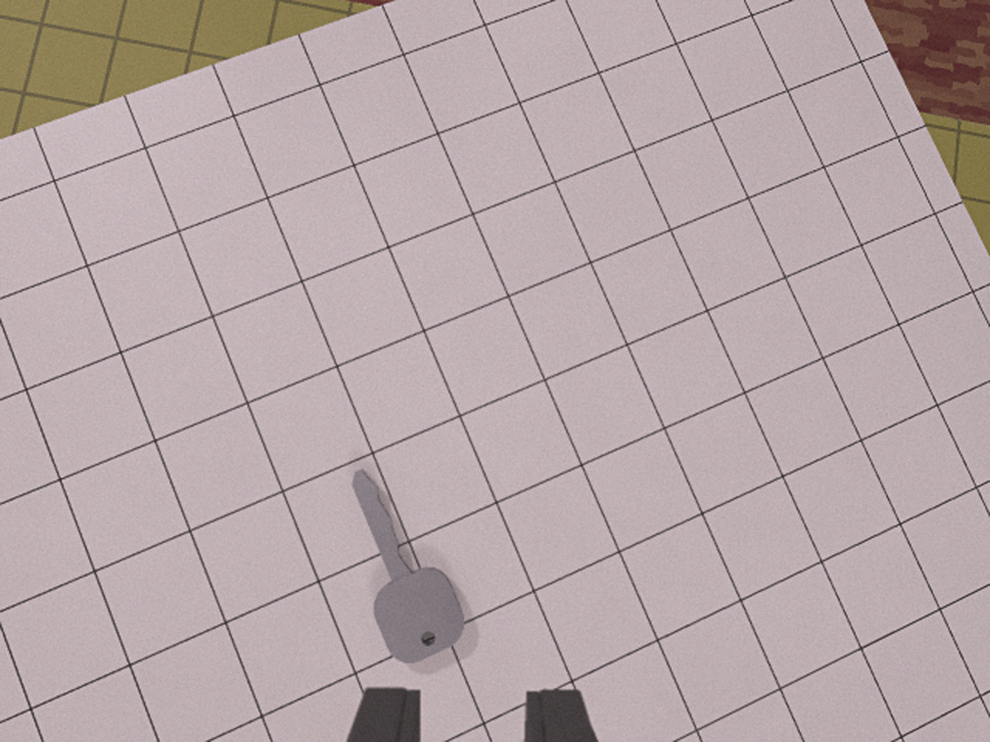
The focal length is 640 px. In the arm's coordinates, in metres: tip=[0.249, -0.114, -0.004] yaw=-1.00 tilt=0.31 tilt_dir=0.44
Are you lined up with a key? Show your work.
Key: at (407, 589)
Spot straight below the gripper: (465, 605)
Offset right in the image ≈ -0.016 m
Offset up in the image ≈ 0.006 m
Image right, in the arm's axes = (cos(yaw), sin(yaw)) = (cos(-1.00), sin(-1.00)) = (0.540, -0.841)
Image up, in the arm's axes = (-sin(yaw), cos(yaw)) = (0.841, 0.540)
Move = offset right * image right + offset up * image up = -0.016 * (0.540, -0.841) + 0.006 * (0.841, 0.540) = (-0.004, 0.017) m
Goal = tip + move = (0.249, -0.114) + (-0.004, 0.017) = (0.245, -0.097) m
Length of the move = sqrt((-0.004)^2 + 0.017^2) = 0.017 m
Lined up (within 0.02 m)? 0.017 < 0.02, so yes
